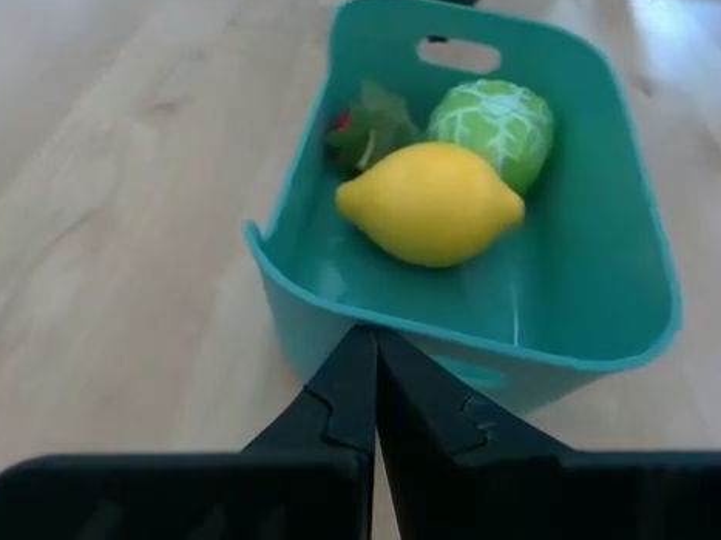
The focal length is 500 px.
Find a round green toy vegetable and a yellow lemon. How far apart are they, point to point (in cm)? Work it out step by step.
Round green toy vegetable: at (493, 118), depth ≈ 18.9 cm
Yellow lemon: at (431, 202), depth ≈ 16.7 cm
Difference in the image plane ≈ 4.5 cm
Depth difference = 18.9 - 16.7 = 2.2 cm
Total distance = sqrt(difference in the image plane^2 + depth difference^2) = sqrt(4.5^2 + 2.2^2) = 5.0 cm
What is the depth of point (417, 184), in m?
0.168
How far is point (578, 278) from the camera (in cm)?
16.4
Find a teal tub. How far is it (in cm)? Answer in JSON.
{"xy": [551, 315], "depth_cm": 17.2}
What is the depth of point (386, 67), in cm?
21.6
